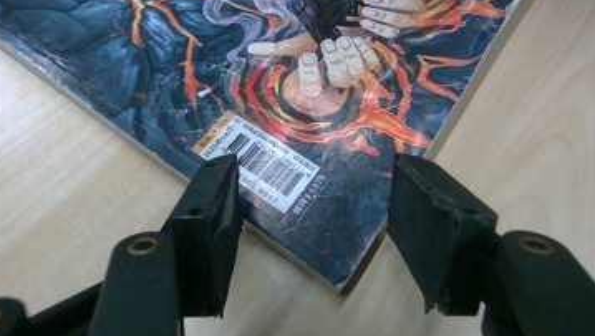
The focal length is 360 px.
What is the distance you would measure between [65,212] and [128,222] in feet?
0.075

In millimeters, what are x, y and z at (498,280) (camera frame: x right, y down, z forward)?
(34, 19, 63)

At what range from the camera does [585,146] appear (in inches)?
5.22

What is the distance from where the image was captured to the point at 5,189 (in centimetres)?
12.4

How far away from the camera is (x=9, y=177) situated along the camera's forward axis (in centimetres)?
12.6

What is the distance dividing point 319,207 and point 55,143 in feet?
0.338

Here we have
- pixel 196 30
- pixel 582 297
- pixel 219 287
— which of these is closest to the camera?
pixel 582 297

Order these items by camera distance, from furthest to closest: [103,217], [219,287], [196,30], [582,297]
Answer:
[196,30], [103,217], [219,287], [582,297]

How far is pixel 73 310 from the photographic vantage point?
62mm

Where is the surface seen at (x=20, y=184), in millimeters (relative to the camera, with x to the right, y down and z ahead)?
(-99, 6, 125)

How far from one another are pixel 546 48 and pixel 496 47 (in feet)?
0.069

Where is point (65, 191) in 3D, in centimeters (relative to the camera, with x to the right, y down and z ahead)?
(-8.2, 0.8, 12.4)

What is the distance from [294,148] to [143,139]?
0.174 feet

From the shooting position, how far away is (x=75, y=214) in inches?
4.71

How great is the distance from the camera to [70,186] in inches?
4.90

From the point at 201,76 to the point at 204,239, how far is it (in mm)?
87

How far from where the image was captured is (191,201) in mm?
74

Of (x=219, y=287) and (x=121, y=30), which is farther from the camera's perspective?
(x=121, y=30)

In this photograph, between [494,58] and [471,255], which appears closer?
[471,255]

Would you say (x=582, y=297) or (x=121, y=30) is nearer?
(x=582, y=297)

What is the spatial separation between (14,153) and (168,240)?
0.106 meters

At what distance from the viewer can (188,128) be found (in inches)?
4.98

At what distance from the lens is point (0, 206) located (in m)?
0.121
